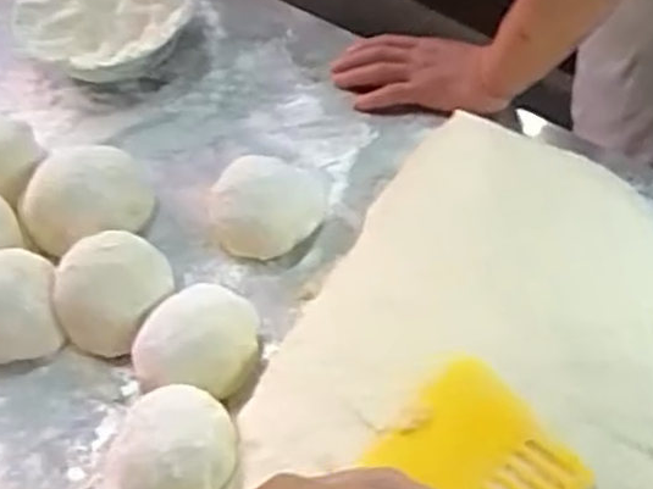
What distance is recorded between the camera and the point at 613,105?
3.401 feet

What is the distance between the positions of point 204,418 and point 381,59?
1.449 feet

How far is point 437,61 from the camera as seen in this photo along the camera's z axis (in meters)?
0.87

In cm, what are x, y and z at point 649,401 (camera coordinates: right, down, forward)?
(22.0, 10.7, 59.4)

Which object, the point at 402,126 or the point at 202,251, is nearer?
the point at 202,251

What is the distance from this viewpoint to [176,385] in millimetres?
631

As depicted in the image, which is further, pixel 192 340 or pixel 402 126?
pixel 402 126

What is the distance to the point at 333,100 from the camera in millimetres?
878

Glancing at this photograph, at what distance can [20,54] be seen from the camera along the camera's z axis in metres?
0.90

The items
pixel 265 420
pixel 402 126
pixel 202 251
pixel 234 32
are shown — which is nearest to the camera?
pixel 265 420

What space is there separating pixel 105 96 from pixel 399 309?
1.351ft

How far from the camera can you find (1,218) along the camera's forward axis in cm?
72.4

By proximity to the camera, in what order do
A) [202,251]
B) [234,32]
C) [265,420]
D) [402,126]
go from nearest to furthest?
[265,420]
[202,251]
[402,126]
[234,32]

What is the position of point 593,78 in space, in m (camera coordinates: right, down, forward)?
(0.325, -0.202, 1.047)

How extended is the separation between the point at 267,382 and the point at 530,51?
38.8 centimetres

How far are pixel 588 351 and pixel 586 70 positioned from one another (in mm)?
554

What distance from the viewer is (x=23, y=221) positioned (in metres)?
0.75

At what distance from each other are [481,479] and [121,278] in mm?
312

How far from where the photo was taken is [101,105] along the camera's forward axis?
88.5 cm

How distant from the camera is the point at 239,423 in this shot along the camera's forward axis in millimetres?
622

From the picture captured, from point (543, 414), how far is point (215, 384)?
24.0cm

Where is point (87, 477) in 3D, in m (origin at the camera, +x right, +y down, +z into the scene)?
(-0.171, 0.167, 0.635)

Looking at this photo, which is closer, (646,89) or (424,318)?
(424,318)
